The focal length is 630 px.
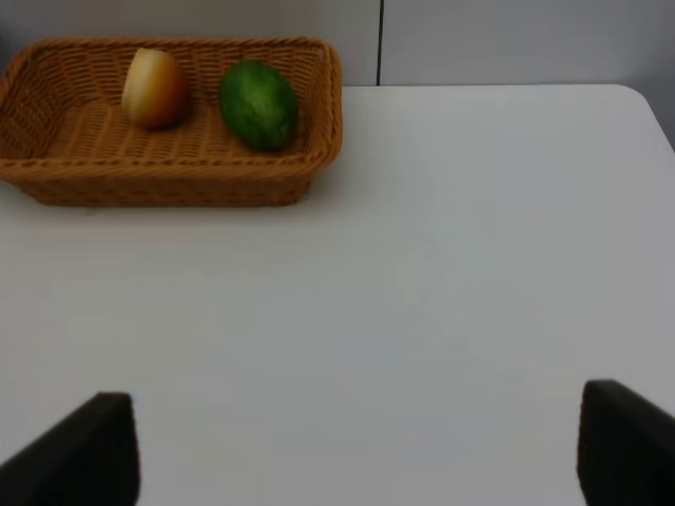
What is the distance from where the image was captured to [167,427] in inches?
15.98

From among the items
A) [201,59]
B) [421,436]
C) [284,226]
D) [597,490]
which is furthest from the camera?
[201,59]

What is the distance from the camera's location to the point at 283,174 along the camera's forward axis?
48.9 cm

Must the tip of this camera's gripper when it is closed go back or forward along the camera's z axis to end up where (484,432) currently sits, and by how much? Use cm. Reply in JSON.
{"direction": "forward", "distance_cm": 28.3}

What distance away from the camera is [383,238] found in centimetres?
52.4

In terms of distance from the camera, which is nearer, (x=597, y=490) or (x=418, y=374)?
(x=597, y=490)

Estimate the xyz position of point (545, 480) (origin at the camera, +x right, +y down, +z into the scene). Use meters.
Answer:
(0.125, 0.132, 0.381)

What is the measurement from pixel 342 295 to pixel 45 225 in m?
0.259

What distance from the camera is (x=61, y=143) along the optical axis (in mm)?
602

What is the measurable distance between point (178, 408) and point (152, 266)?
13.4cm

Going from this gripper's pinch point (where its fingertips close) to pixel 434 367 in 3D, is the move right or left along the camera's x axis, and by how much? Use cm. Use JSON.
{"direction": "right", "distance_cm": 6.3}

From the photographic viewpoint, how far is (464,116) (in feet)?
2.127

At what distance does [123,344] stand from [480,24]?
452mm

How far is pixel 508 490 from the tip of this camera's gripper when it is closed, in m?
0.295

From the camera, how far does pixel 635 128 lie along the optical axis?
2.073 feet

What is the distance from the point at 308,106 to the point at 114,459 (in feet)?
1.791

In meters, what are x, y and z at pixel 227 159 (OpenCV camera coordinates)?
(-0.084, -0.076, 0.496)

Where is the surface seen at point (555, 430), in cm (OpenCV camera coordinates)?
(13.9, 10.9, 40.3)

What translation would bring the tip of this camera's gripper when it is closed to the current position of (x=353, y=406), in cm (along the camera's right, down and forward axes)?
(0.8, 6.7, 29.6)

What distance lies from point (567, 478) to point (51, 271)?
397mm

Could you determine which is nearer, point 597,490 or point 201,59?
point 597,490

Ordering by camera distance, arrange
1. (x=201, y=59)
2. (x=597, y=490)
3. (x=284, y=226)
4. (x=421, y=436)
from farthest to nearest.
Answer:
(x=201, y=59), (x=284, y=226), (x=421, y=436), (x=597, y=490)

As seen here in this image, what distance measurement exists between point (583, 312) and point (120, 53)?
0.474m

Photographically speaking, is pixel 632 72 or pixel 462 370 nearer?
pixel 462 370

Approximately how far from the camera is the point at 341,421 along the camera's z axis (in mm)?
408

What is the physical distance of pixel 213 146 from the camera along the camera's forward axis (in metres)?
0.598

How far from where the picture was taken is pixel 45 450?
9.4 cm
